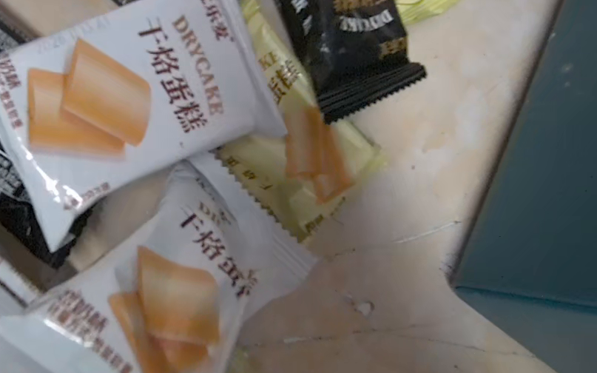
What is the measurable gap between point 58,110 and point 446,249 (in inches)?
6.61

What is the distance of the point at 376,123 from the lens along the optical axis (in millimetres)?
212

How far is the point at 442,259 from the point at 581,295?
0.056 meters

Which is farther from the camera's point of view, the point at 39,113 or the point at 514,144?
the point at 514,144

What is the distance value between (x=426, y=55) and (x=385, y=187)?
57 mm

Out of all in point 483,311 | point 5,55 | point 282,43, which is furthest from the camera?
point 483,311

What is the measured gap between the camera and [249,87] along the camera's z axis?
0.469 ft

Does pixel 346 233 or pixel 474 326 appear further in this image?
pixel 474 326

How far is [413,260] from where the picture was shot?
218 mm

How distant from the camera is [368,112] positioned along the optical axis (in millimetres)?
210

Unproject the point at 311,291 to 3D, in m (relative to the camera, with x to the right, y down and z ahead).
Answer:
(0.003, 0.037, 0.192)

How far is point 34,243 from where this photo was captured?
0.435 feet

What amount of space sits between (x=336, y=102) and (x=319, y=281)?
63 mm

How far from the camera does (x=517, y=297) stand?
19.6cm

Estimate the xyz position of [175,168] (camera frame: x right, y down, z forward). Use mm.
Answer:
(-35, -5, 136)

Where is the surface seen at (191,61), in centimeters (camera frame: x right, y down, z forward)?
(-3.0, -3.2, 13.3)

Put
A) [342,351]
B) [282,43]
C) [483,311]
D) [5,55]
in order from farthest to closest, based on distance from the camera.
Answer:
[483,311], [342,351], [282,43], [5,55]

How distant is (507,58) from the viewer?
0.830 feet

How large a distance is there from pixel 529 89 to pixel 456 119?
0.119 feet

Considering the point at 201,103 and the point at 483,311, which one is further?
the point at 483,311

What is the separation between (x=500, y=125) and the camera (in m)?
0.248

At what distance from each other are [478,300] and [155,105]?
0.150 meters

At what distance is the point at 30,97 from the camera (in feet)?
0.383
